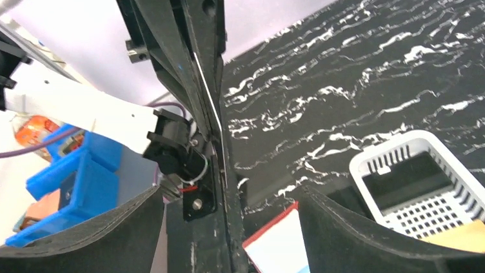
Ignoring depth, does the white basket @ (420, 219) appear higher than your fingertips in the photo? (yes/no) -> No.
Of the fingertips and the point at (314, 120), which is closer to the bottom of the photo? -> The fingertips.
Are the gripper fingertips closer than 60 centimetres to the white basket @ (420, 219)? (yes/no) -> Yes.
